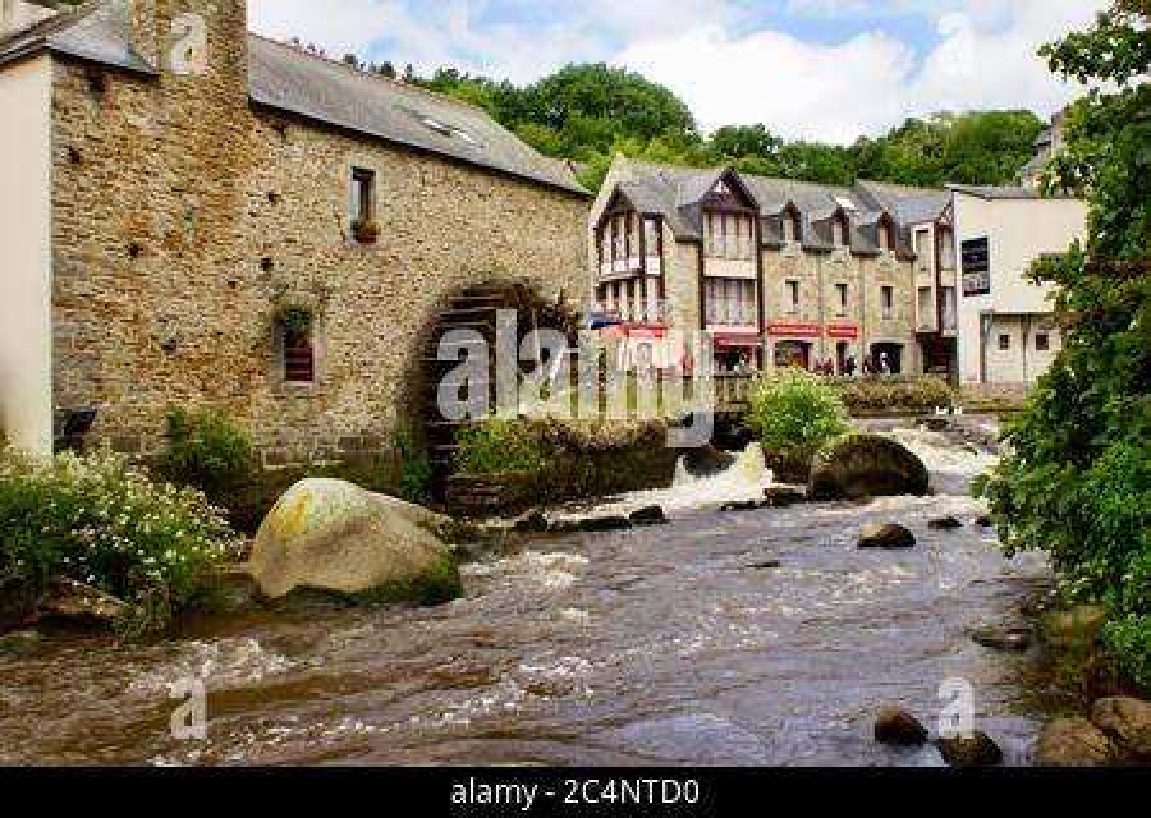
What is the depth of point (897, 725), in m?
4.89
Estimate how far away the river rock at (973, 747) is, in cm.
457.0
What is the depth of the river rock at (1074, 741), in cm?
435.9
